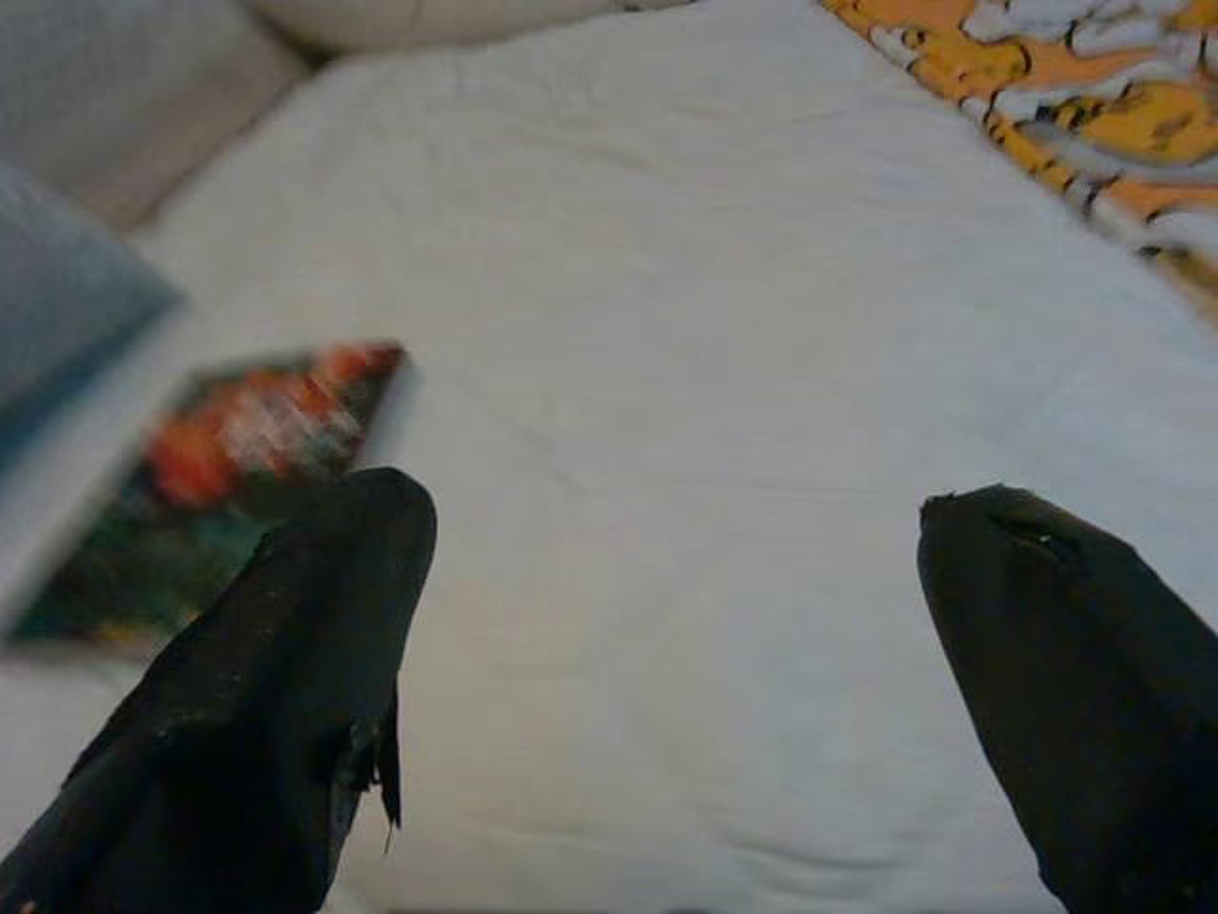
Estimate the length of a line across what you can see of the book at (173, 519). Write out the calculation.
Actual span ≈ 21.5 cm
Edges: (47, 642), (355, 344)
Apparent span = √((355 − 47)² + (642 − 344)²) = 429 px
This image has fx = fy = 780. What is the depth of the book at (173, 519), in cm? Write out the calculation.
Distance from the camera = focal length × actual span ÷ apparent span = 780 × 21.5 ÷ 429 = 39.1 cm
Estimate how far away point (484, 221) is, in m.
0.620
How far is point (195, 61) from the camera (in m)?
0.909
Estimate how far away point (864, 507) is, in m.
0.342
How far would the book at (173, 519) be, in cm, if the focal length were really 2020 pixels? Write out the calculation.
Distance from the camera = focal length × actual span ÷ apparent span = 2020 × 21.5 ÷ 429 = 101.2 cm
